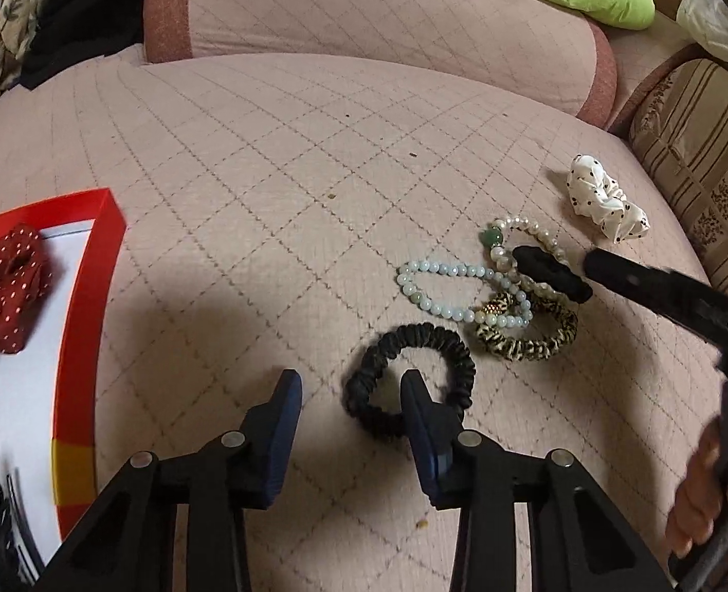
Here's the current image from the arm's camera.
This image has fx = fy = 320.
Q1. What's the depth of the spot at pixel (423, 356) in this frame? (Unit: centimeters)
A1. The spot at pixel (423, 356) sits about 14.2 cm away.

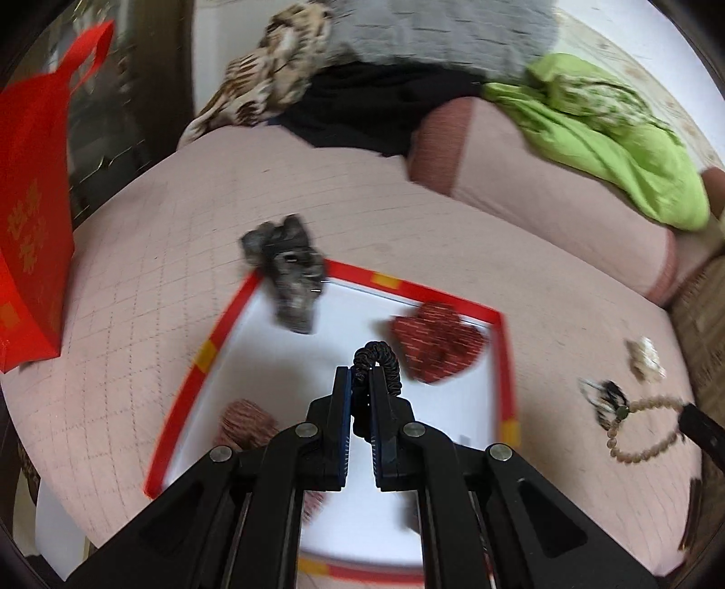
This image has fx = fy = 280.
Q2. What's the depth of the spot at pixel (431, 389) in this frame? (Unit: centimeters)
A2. The spot at pixel (431, 389) sits about 23.7 cm away.

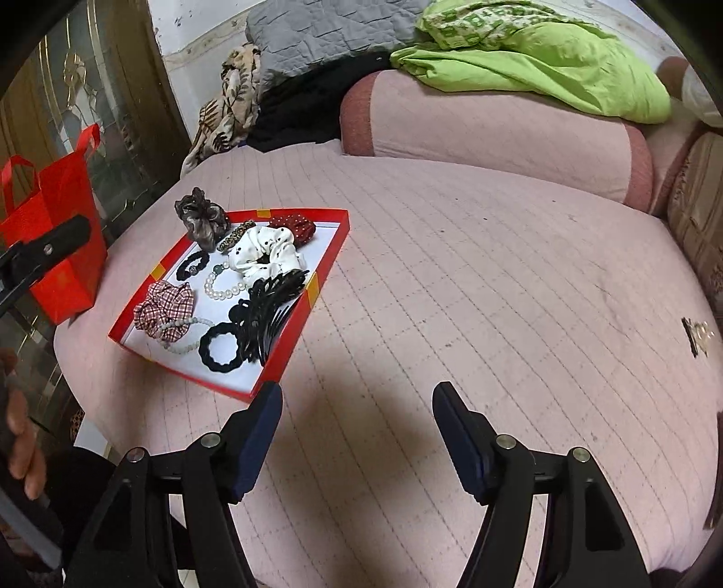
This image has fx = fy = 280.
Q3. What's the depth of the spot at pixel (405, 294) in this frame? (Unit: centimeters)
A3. The spot at pixel (405, 294) sits about 28.5 cm away.

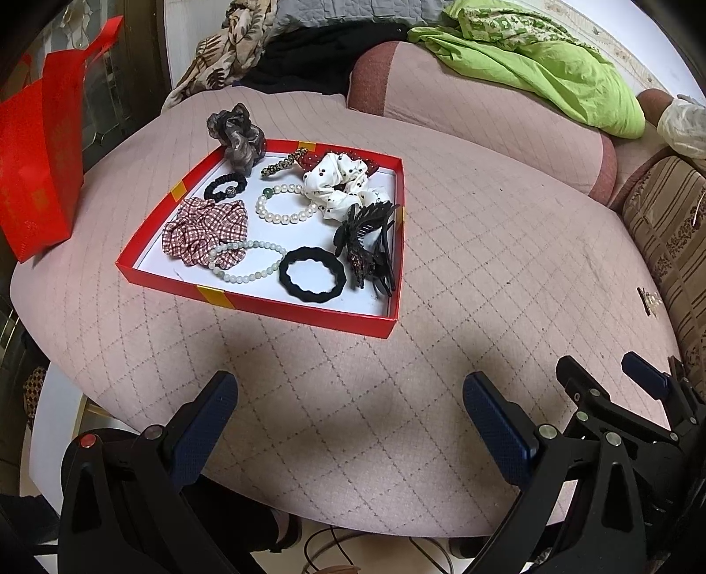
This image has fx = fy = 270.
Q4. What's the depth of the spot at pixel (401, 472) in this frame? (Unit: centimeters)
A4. The spot at pixel (401, 472) sits about 15.9 cm away.

